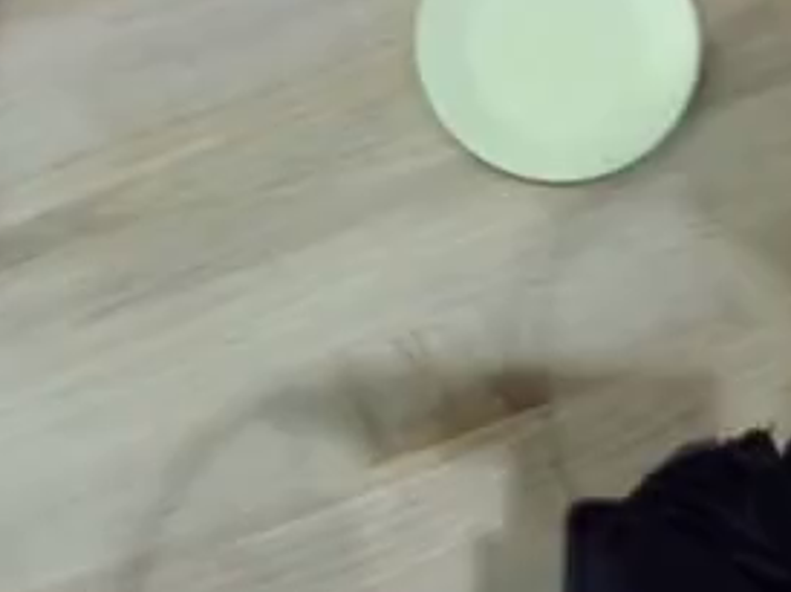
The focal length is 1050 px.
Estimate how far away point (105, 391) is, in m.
0.407
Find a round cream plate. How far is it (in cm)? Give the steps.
Position in the image: (558, 41)
Edges: (417, 44), (700, 44)
Apparent size = 700 - 417 = 283 px
Real size: about 11.5 cm
Distance from the camera = focal length * real size / apparent size = 1050 * 11.5 / 283 = 42.7 cm
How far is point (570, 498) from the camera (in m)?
0.416
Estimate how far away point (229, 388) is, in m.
0.410
